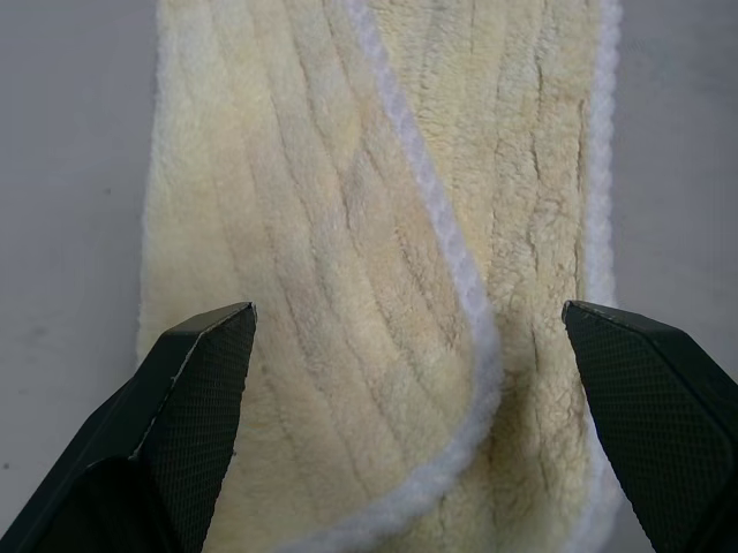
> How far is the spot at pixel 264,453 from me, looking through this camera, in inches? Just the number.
4.5
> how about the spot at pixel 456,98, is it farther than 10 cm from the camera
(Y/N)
Y
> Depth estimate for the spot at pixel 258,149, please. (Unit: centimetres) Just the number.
14.0
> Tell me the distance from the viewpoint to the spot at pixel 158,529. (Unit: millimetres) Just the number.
61
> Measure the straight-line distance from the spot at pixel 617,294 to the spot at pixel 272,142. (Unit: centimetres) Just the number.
10.7
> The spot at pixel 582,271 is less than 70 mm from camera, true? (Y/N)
N
